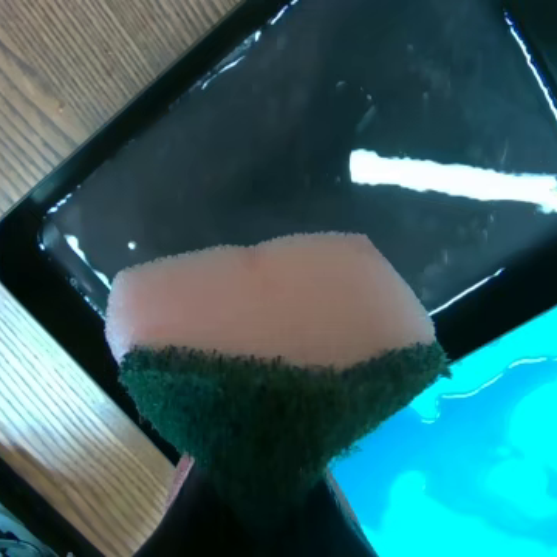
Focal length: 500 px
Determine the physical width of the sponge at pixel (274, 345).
Something like 4.6 cm.
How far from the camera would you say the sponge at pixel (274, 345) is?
6.9 cm.
